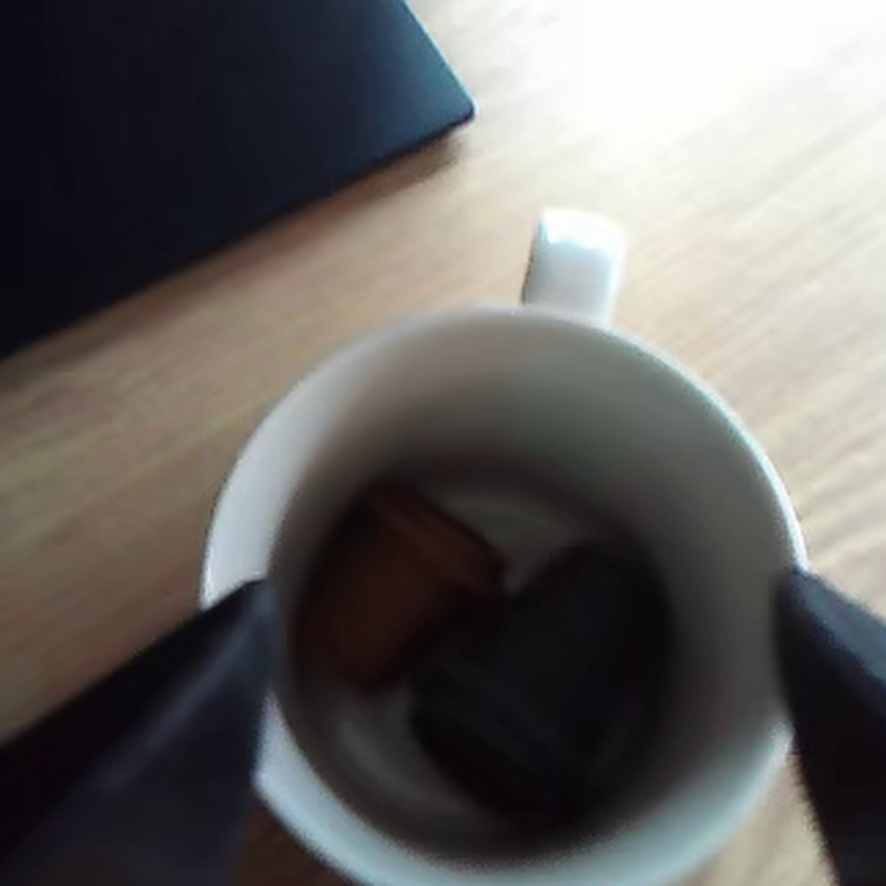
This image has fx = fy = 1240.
1. If you packed items into a bag while scanning the picture left to right, would the brown-orange capsule seen at (389, 575) go in after the dark grey capsule seen at (540, 676)?
no
2. Which direction, left or right as seen by the camera, moves the brown-orange capsule seen at (389, 575) horizontally farther from the dark grey capsule seen at (540, 676)?
left
